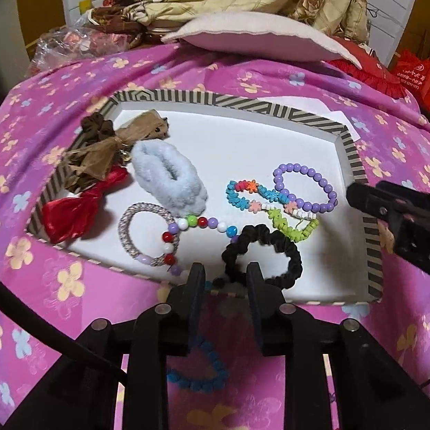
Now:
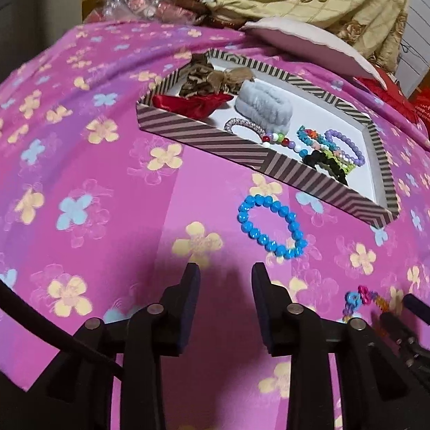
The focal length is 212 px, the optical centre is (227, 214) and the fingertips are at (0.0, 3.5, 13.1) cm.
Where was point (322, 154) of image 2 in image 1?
[258, 229]
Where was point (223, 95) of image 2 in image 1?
[118, 171]
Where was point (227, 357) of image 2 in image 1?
out of view
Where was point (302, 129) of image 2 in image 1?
[231, 187]
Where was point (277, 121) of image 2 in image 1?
[176, 206]
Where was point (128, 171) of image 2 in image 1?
[46, 303]
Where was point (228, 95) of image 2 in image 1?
[123, 170]
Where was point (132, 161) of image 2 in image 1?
[46, 290]
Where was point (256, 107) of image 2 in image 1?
[151, 186]
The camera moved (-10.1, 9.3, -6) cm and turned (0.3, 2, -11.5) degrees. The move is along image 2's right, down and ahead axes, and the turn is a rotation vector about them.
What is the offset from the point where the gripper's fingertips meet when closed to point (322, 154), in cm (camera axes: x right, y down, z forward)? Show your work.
Same point in image 1: (258, 229)
Lens distortion: too large to triangulate
Estimated depth ≈ 23.9 cm
Right of the camera ≈ 11.9 cm
Down from the camera ≈ -7.6 cm
Offset = (right, down, depth) - fingertips = (11.9, -7.6, 23.9) - (0.0, 3.5, 13.1) = (11.9, -11.1, 10.8) cm
Would closing now pinch that exact spot? no
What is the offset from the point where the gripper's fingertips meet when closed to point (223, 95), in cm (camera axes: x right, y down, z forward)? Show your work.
Same point in image 1: (118, 171)
Lens distortion: too large to triangulate
Estimated depth ≈ 24.5 cm
Right of the camera ≈ -0.4 cm
Down from the camera ≈ -15.6 cm
Offset = (right, down, depth) - fingertips = (-0.4, -15.6, 24.5) - (0.0, 3.5, 13.1) = (-0.4, -19.1, 11.4) cm
Would closing now pinch that exact spot? no
